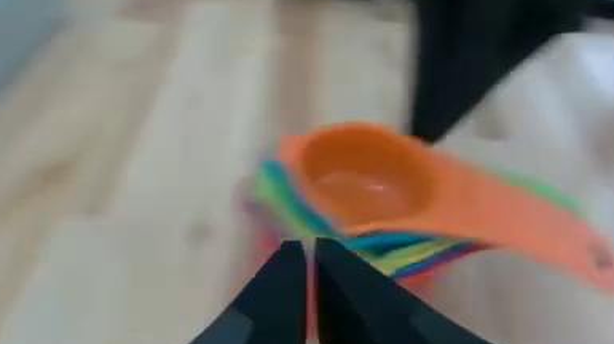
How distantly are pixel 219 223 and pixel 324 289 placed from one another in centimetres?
18.3

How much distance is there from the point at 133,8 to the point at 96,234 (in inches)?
9.93

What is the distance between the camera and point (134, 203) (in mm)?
270

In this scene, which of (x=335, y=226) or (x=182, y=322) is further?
(x=182, y=322)

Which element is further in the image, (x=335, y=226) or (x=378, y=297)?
(x=335, y=226)

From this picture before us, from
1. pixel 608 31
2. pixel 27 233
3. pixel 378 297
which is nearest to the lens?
pixel 378 297

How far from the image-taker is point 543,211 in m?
0.211

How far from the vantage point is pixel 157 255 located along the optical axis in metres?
0.248

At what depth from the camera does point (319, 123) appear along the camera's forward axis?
343 millimetres

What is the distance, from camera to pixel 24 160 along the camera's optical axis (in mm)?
282

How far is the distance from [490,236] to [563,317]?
92 millimetres

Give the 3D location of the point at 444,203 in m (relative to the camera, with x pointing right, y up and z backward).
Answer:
(0.051, -0.012, -0.202)

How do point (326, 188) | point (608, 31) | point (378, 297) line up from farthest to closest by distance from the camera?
point (608, 31), point (326, 188), point (378, 297)

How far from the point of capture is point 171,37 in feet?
1.325

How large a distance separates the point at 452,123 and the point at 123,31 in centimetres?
28.6

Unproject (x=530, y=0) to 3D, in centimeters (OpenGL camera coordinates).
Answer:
(8.7, 6.7, -21.0)

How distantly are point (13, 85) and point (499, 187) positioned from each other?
1.009 ft

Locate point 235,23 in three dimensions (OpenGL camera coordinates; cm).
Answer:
(-6.1, 12.6, -43.2)

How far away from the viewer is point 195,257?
0.821 feet

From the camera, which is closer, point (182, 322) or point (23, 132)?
point (182, 322)

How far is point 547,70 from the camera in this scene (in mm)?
433

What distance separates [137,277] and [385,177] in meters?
0.123

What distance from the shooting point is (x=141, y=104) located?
0.334 meters
